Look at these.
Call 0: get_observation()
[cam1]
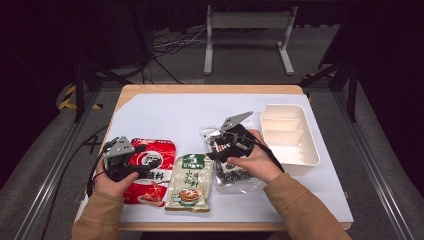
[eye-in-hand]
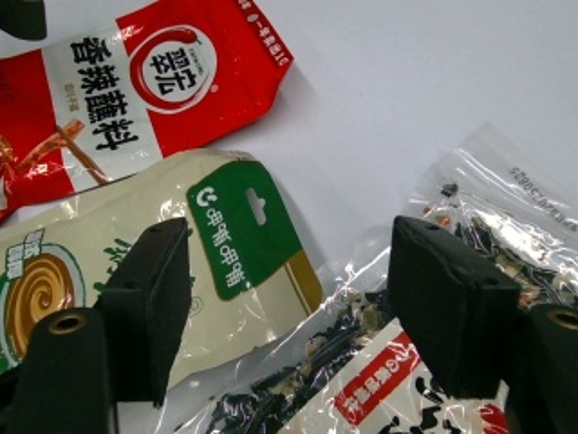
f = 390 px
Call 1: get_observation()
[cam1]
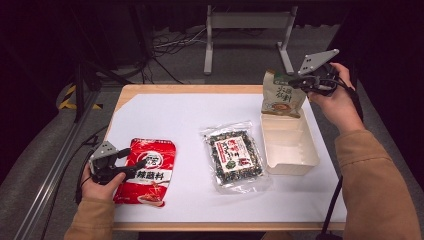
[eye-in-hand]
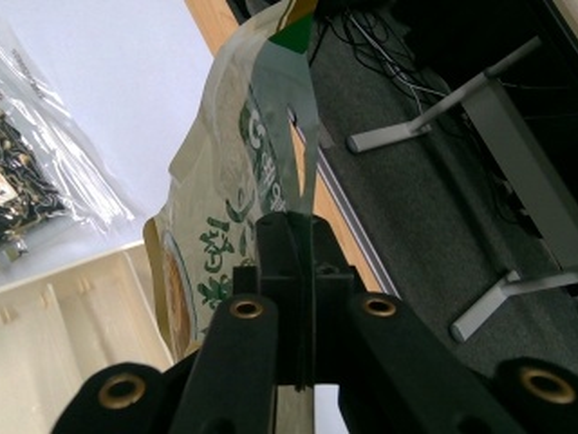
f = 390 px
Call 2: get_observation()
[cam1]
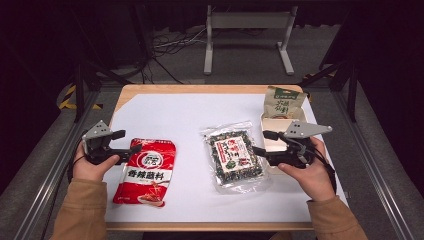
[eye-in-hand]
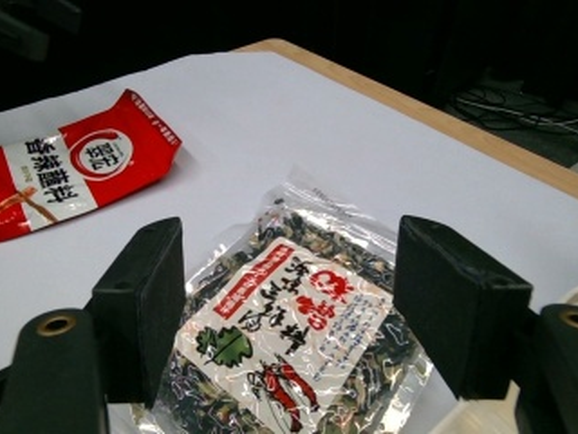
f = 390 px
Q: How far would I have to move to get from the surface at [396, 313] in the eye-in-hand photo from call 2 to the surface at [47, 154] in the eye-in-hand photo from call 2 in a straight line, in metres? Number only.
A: 0.366
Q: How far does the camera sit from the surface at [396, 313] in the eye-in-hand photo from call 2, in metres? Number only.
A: 0.268
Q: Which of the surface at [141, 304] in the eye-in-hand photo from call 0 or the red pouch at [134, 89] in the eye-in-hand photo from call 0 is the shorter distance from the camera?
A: surface at [141, 304] in the eye-in-hand photo from call 0
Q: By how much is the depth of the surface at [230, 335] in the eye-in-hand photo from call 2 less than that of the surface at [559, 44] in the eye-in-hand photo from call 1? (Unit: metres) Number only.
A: 0.609
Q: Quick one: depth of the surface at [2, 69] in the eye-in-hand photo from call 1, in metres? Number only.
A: 0.291
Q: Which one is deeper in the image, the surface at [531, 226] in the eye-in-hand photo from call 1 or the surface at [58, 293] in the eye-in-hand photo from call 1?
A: surface at [531, 226] in the eye-in-hand photo from call 1
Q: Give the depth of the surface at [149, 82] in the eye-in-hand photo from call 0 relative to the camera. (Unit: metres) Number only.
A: 0.270
